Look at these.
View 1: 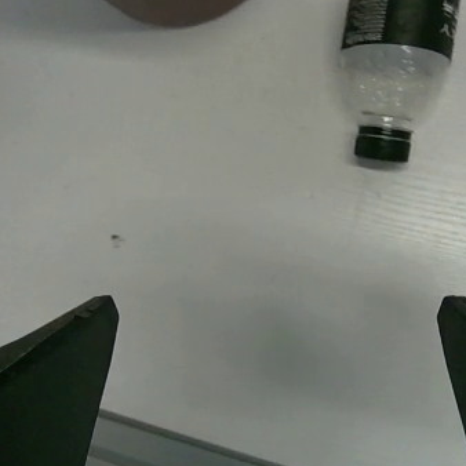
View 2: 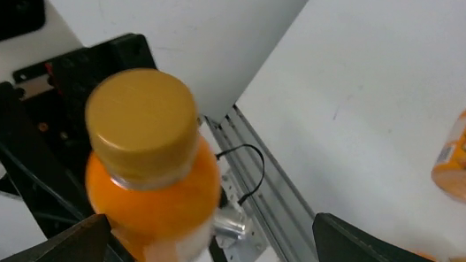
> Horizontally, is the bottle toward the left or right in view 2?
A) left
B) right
A
